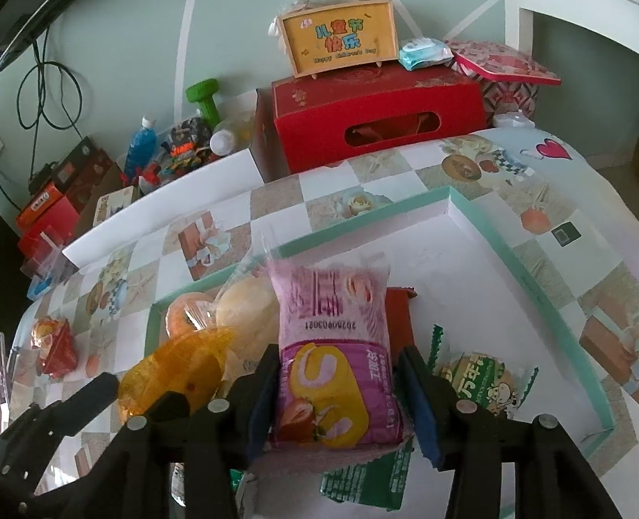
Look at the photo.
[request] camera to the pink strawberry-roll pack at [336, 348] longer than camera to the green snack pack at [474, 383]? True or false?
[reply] false
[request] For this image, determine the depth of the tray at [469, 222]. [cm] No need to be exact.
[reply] approx. 21 cm
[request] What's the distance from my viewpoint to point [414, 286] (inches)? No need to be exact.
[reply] approx. 8 in
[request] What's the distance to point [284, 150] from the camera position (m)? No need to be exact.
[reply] approx. 0.39 m
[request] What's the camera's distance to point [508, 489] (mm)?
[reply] approx. 100 mm
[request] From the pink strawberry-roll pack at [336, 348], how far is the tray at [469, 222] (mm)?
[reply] approx. 180 mm
